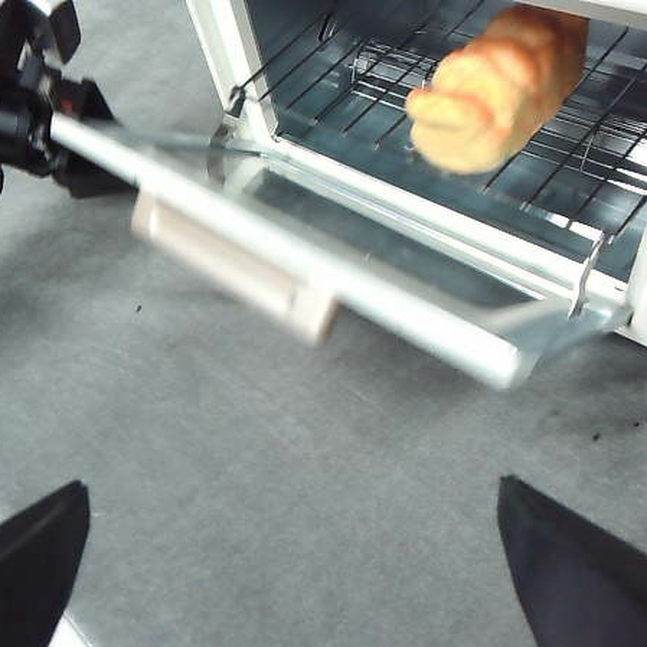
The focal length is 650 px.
From the tips of the fingers, how far forward along the approach axis is the bread (centimetres)?

23.9 centimeters

left or right for the oven

right

How far ahead of your fingertips is the oven, counting only the way the gripper faces (centimetres)?

39.6 centimeters

Need to align with the bread: what's my horizontal and vertical correction (centimetres)?

right: 10.1 centimeters, then up: 7.4 centimeters

